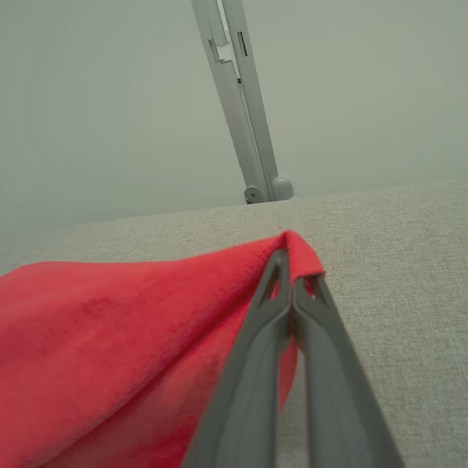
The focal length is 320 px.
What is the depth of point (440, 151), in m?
0.57
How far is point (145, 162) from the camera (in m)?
0.64
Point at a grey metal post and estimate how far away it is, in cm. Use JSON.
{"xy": [246, 104], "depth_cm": 56.2}
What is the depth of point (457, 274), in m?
0.21
